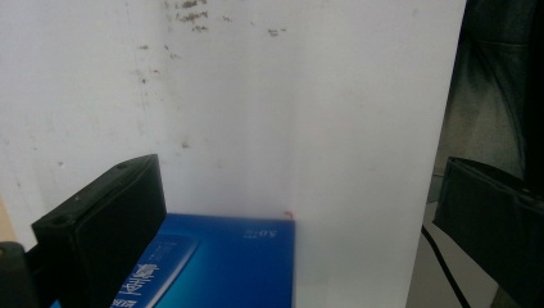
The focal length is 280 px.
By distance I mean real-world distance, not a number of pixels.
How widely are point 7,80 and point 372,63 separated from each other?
0.37m

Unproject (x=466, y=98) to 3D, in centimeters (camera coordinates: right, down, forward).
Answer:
(26.3, -7.6, 37.4)

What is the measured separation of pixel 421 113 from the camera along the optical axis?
10.48 inches

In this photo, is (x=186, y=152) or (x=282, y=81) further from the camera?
(x=186, y=152)

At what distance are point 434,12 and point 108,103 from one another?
32.3 centimetres

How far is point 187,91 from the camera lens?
27.8cm

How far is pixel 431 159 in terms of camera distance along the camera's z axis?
0.920ft

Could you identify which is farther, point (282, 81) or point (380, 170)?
point (380, 170)

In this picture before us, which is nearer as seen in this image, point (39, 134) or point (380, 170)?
point (380, 170)

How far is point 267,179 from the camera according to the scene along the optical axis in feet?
0.99

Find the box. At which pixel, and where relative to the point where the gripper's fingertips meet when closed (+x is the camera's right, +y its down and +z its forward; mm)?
(218, 263), offset (-57, 89, 133)

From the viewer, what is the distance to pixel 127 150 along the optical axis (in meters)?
0.31

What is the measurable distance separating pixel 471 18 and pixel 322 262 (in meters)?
0.38

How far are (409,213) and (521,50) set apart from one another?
242mm

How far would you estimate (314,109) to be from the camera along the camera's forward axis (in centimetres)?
27.4

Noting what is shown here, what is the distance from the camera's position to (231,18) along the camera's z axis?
0.25 meters

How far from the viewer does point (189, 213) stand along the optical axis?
0.33 meters

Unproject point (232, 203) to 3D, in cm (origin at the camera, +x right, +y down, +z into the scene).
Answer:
(-4.5, 5.6, 31.6)
